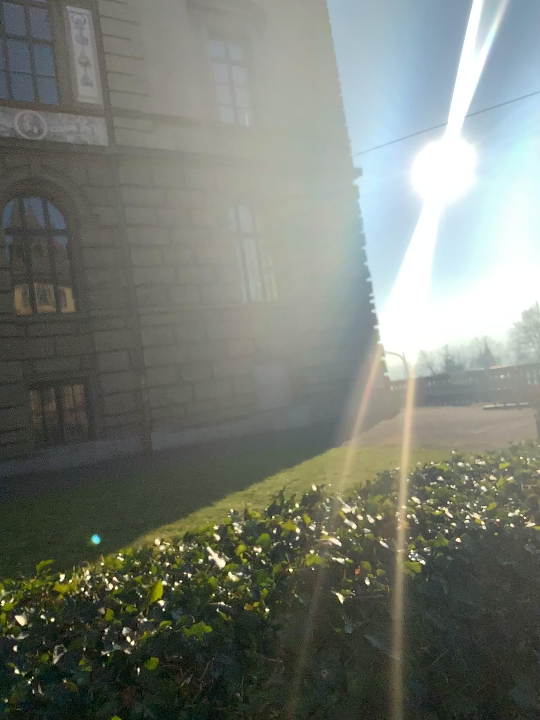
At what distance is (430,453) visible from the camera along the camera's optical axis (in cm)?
250

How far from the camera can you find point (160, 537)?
1.78m

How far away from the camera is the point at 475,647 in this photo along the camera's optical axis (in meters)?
1.44

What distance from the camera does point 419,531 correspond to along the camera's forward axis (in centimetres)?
171

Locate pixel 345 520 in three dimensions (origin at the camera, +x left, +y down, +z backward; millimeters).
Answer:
(-232, 506, -1818)

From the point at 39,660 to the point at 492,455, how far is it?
178 cm

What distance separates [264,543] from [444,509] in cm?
59

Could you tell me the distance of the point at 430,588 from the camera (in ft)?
4.89

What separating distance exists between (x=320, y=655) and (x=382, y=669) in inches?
5.5

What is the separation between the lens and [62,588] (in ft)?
4.74

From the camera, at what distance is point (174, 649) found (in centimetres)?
123

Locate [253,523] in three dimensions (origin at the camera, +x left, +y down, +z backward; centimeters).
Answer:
(5, 52, -182)

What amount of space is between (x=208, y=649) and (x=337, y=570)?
401 millimetres

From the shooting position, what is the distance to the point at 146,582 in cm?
145

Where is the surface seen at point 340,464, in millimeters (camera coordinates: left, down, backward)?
(-301, 471, -2541)

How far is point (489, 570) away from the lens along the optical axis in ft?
5.23
